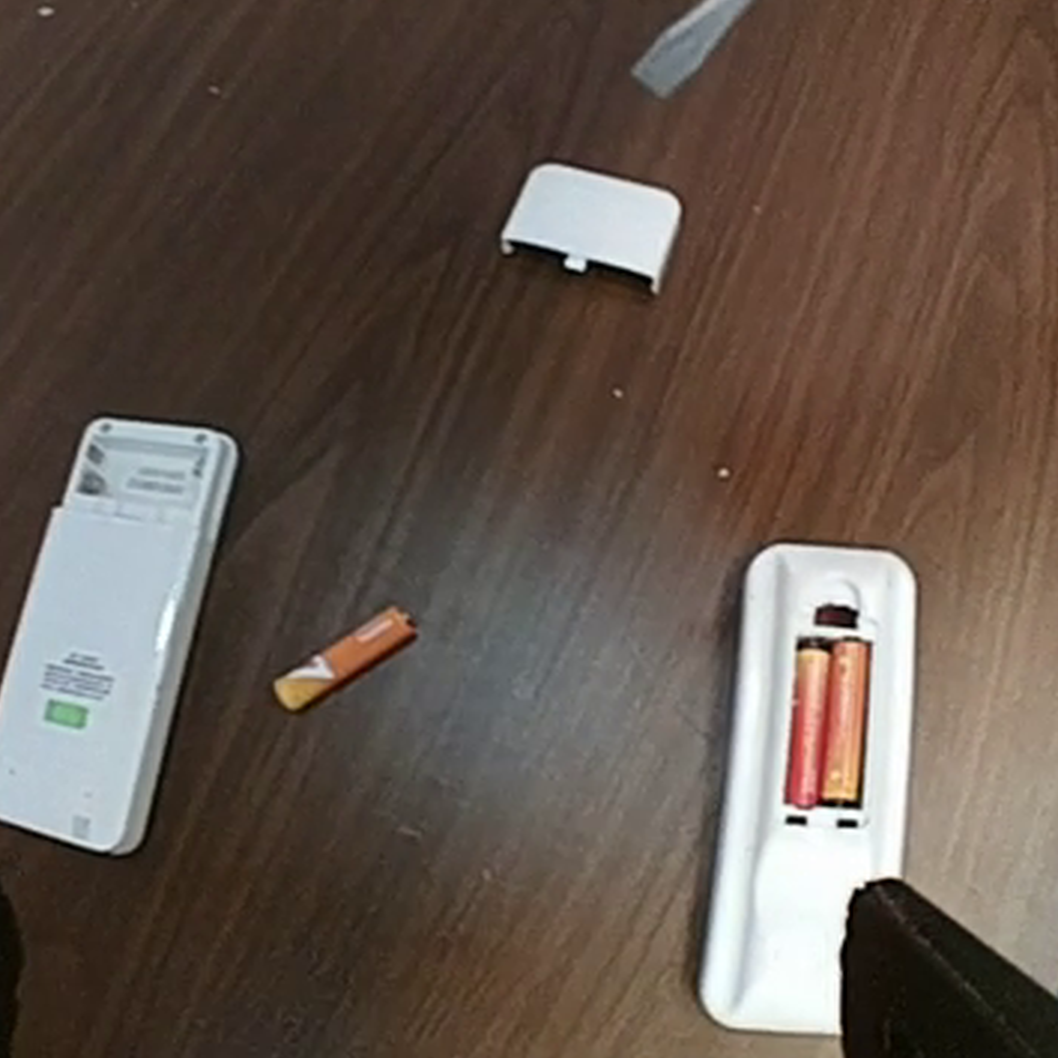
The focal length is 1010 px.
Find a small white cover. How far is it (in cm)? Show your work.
Position in the image: (587, 216)
Opposite edges: (516, 204), (670, 242)
Span in pixels = √((670 − 516)² + (242 − 204)²) = 159 px
True span ≈ 5.4 cm
Distance from the camera = focal length × true span ÷ span in pixels = 1010 × 5.4 ÷ 159 = 34.3 cm
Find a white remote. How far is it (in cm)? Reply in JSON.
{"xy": [88, 688], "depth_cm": 28.3}
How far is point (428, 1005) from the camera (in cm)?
24.4
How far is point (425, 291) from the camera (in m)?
0.343
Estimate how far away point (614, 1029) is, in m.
0.232
